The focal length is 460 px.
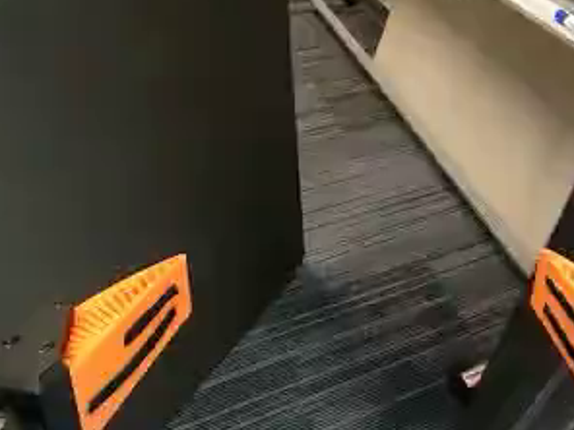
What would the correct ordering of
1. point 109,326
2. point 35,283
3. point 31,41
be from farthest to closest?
point 35,283 > point 31,41 > point 109,326

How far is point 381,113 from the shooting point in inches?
63.49

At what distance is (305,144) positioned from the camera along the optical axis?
59.77 inches

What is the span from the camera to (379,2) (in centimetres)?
199.3

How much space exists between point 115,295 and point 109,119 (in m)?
0.451

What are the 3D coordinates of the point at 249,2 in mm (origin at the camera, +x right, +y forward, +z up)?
(-53, 628, 296)

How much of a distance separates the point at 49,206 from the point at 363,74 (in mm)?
1438

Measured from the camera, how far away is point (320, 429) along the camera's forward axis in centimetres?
96.0

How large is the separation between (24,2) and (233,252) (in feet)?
1.869

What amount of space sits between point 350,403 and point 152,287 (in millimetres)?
905

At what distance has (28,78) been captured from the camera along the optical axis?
0.467 metres

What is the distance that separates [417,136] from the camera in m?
1.418

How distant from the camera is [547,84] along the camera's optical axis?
0.932 meters

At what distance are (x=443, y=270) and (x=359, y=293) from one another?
0.748ft

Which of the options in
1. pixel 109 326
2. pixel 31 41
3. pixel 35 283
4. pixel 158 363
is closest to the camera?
pixel 109 326

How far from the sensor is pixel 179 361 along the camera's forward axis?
933 millimetres

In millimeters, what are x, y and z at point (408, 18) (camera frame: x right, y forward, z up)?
(410, 1480, 673)

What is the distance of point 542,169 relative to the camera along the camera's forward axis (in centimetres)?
101.6

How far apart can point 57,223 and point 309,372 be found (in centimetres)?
63.9

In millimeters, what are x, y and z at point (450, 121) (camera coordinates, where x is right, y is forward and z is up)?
(493, 1329, 284)

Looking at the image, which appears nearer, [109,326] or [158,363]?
[109,326]

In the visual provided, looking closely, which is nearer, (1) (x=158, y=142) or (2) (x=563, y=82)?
(1) (x=158, y=142)
